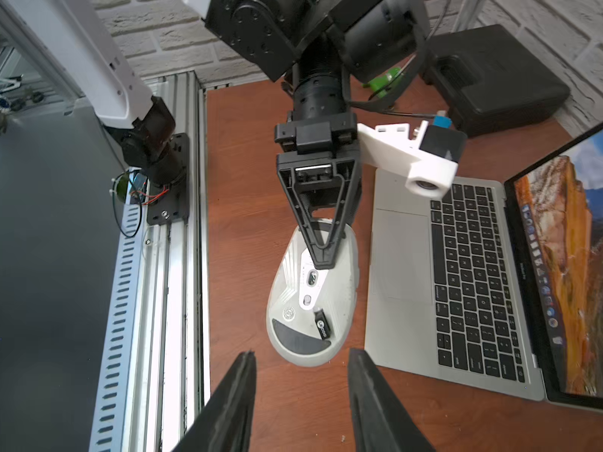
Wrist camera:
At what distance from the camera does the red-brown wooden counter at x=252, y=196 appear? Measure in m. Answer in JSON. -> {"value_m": 0.457}
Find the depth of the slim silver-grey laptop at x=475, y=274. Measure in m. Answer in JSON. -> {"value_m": 0.366}
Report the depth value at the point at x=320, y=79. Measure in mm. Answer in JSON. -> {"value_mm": 221}
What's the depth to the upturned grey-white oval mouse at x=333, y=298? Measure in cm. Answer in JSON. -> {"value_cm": 18.5}
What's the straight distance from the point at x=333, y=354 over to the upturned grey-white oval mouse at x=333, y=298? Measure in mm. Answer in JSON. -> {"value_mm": 35}
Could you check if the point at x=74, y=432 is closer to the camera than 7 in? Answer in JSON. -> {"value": false}
